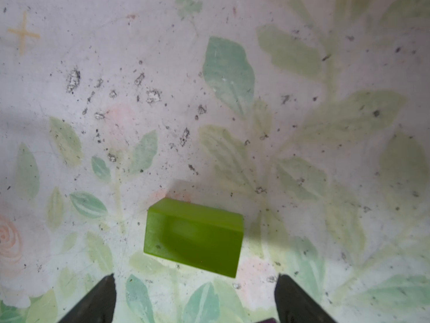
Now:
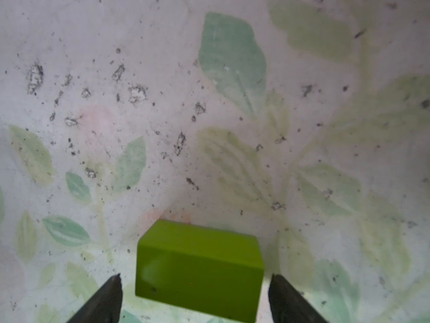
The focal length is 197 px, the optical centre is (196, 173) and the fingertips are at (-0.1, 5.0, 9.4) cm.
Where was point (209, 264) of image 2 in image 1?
[202, 228]
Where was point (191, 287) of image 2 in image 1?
[188, 246]
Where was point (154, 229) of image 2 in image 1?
[161, 203]
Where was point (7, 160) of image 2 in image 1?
[45, 145]
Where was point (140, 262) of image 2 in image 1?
[148, 229]
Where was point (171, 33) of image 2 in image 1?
[182, 51]
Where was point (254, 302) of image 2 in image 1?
[235, 259]
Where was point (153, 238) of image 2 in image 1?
[160, 208]
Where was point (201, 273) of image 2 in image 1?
[196, 235]
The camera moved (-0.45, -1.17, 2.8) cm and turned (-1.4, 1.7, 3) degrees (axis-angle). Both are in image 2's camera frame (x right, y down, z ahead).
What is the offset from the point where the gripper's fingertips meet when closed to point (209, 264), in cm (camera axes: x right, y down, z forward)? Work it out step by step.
Match in image 1: (202, 228)
Lens distortion: small
With the camera's turn undone = (202, 228) rotated by (1.4, -1.7, -3) degrees = (199, 223)
Disparity in y = 223 - 264 = -41 px
Pixels from centre = 223 - 173 = 50 px
Depth = (focal length * move down - pixels from centre * move ahead) / disparity = (197 * (-1.17) - 50 * 2.8) / (-41) = (-230.49 - 140) / (-41) = -370.49 / (-41) = 9.0 cm
Right of the camera ~ 0.6 cm
Down from the camera ~ 3.9 cm
From the fingertips = (right, down, depth) - fingertips = (0.6, 3.9, 9.0) - (-0.1, 5.0, 9.4) = (0.7, -1.1, -0.4) cm
If I closed now, would that point be between the fingertips? maybe
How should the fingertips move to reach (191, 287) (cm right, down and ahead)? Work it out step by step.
Match in image 1: (188, 246)
Lens distortion: small
With the camera's turn undone = (188, 246) rotated by (1.4, -1.7, -3) degrees = (186, 241)
Disparity in y = 241 - 287 = -46 px
Pixels from centre = 241 - 173 = 68 px
Depth = (focal length * move down - pixels from centre * move ahead) / disparity = (197 * (-1.17) - 68 * 2.8) / (-46) = (-230.49 - 190.4) / (-46) = -420.89 / (-46) = 9.1 cm
Right of the camera ~ -0.2 cm
Down from the camera ~ 4.9 cm
From the fingertips = (right, down, depth) - fingertips = (-0.2, 4.9, 9.1) - (-0.1, 5.0, 9.4) = (-0.1, -0.1, -0.3) cm
If I closed now, would that point be between the fingertips? yes
